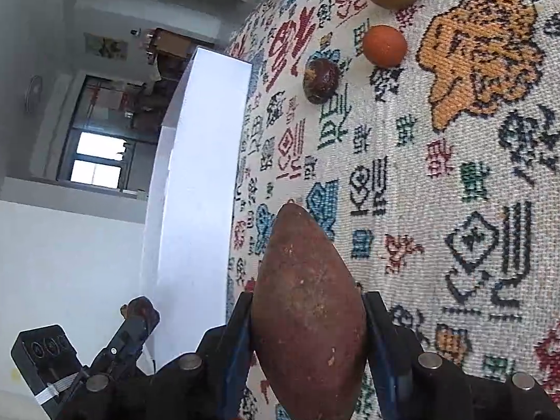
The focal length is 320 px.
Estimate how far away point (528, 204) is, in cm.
12.1
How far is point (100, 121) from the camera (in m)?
4.453
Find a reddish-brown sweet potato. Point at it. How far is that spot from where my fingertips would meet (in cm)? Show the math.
Where the fingertips would meet: pixel (310, 307), depth ≈ 12.9 cm
Reddish-brown sweet potato: pixel (307, 307), depth ≈ 9.2 cm
Ahead = object depth - fingertip depth = 9.2 - 12.9 = -3.7 cm
Right of the fingertips ≈ -0.1 cm
Down from the fingertips ≈ -1.0 cm
Straight-line distance = sqrt(ahead^2 + right^2 + down^2) = sqrt((-3.7)^2 + (-0.1)^2 + (-1.0)^2) = 3.8 cm
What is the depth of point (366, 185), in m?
0.218
